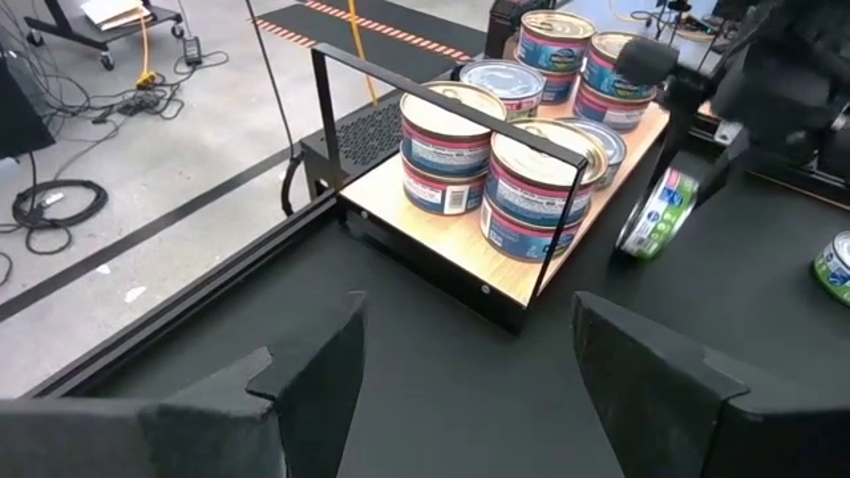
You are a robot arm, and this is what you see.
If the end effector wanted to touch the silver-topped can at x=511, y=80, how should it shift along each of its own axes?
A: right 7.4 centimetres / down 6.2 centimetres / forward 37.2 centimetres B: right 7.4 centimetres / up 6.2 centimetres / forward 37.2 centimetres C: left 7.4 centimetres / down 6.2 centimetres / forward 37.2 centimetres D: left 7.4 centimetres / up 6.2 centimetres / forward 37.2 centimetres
B: right 7.4 centimetres / up 6.2 centimetres / forward 37.2 centimetres
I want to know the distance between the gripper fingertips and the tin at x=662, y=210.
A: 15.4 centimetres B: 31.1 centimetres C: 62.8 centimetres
B: 31.1 centimetres
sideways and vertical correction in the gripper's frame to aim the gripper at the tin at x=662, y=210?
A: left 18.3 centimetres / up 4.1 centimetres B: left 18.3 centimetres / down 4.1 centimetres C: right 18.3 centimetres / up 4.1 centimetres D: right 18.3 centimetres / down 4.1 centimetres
D: right 18.3 centimetres / down 4.1 centimetres
